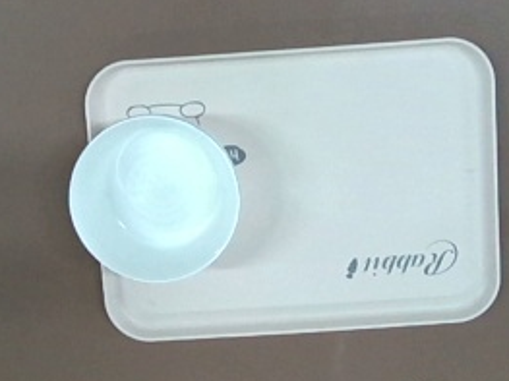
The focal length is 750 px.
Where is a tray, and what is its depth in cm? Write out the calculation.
Position in the image: (362, 146)
Endpoints: (286, 51), (306, 331)
Size in the image = √((306 − 286)² + (331 − 51)²) = 281 px
Actual size ≈ 21.9 cm
Depth = focal length × actual size ÷ size in the image = 750 × 21.9 ÷ 281 = 58.5 cm
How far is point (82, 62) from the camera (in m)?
0.57
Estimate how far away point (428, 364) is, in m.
0.59
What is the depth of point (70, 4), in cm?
56.3
